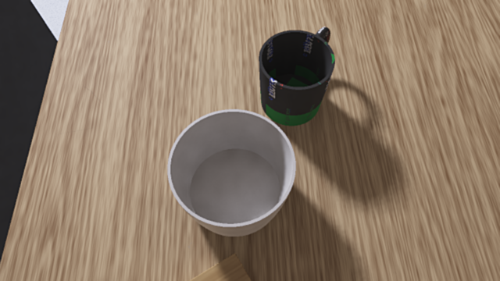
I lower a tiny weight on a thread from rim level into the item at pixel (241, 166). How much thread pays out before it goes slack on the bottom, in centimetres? 6.4 cm
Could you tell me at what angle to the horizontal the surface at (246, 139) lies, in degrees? 82°
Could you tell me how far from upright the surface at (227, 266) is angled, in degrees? 90°
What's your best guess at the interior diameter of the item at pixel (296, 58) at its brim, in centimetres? 7.0 cm
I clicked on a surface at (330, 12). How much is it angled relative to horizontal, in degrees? 0°
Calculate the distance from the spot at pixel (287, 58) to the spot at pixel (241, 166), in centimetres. 13.4 cm
